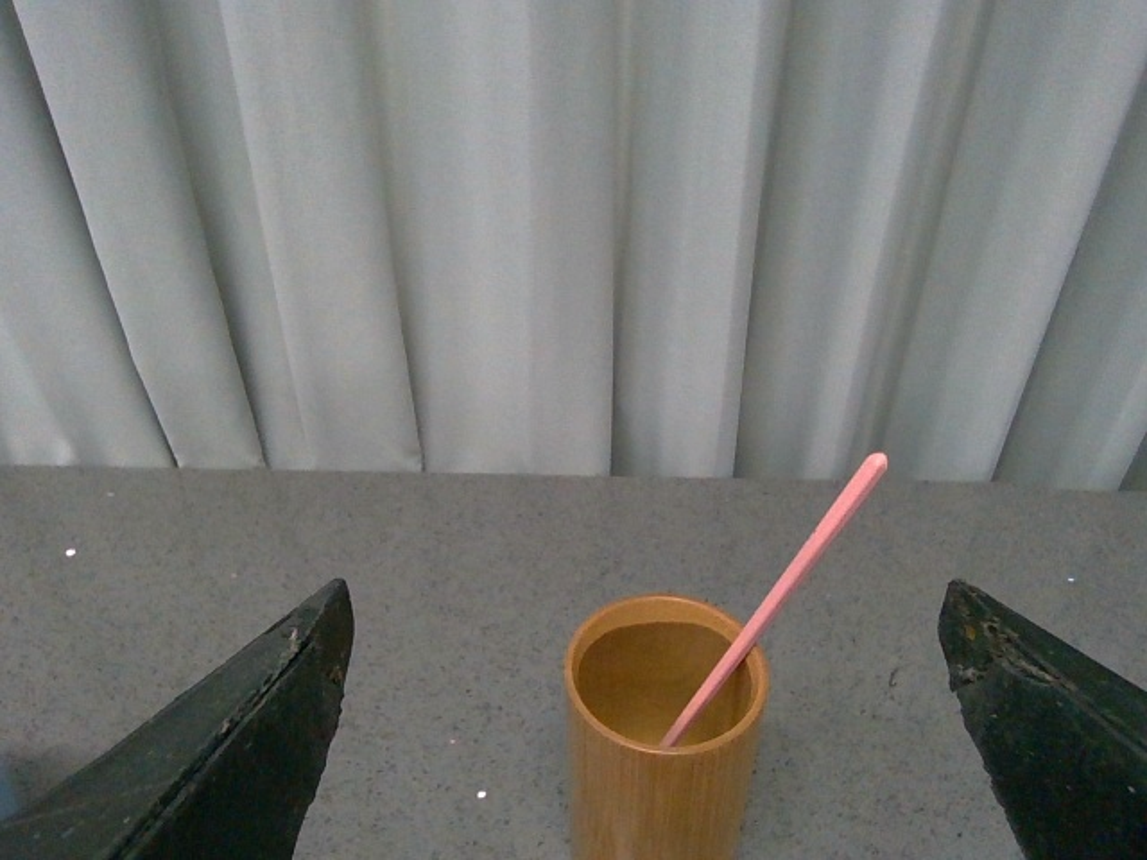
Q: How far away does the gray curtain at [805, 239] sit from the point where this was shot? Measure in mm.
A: 568
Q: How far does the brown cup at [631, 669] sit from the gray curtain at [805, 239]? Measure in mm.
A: 390
